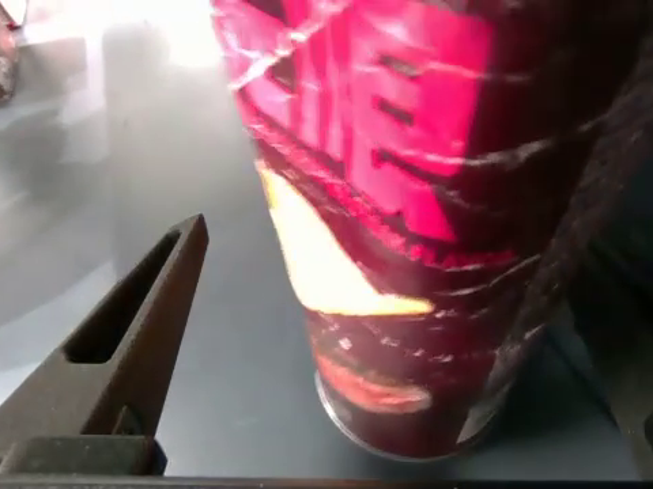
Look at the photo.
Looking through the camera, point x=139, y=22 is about 0.382 m away.
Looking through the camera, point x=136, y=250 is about 0.221 m away.
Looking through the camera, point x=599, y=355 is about 0.094 m away.
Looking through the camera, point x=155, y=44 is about 0.353 m away.
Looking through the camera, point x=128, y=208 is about 0.240 m away.
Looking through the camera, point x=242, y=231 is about 0.224 m away.
